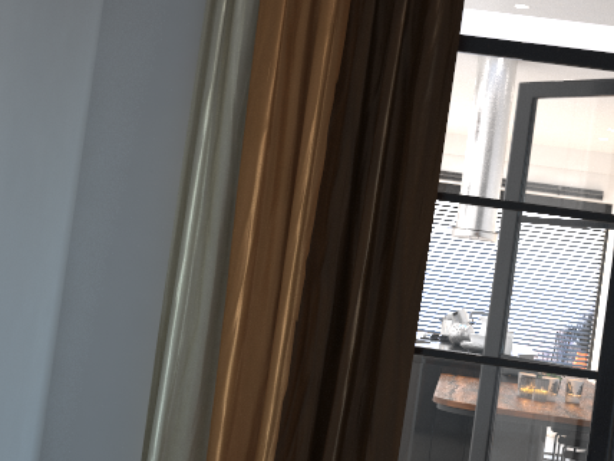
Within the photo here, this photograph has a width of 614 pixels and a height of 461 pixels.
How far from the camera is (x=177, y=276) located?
392cm

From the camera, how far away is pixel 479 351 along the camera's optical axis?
13.6 ft

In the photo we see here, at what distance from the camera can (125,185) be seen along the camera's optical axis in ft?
13.4

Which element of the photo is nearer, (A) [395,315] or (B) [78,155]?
(A) [395,315]

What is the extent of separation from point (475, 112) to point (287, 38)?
0.68 m

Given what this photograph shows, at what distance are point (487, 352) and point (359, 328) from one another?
1.74 feet

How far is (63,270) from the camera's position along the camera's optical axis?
407cm

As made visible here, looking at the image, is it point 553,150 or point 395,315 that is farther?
point 553,150

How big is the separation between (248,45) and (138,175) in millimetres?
542

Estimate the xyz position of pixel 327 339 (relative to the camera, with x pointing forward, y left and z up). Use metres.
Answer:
(3.87, -0.06, -0.33)

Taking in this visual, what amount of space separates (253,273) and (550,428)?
3.60 ft

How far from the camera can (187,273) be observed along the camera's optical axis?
3.95 m

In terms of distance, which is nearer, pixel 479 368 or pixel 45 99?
pixel 45 99

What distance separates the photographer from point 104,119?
4103 millimetres

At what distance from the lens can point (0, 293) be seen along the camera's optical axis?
140 inches

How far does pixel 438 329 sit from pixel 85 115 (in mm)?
1325

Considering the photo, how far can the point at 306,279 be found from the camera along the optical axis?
12.9ft

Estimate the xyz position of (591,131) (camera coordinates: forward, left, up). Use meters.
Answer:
(4.12, -0.93, 0.32)

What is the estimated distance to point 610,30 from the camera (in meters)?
4.13

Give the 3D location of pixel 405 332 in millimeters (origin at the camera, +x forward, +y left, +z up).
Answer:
(3767, -293, -303)

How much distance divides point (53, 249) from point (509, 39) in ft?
5.29
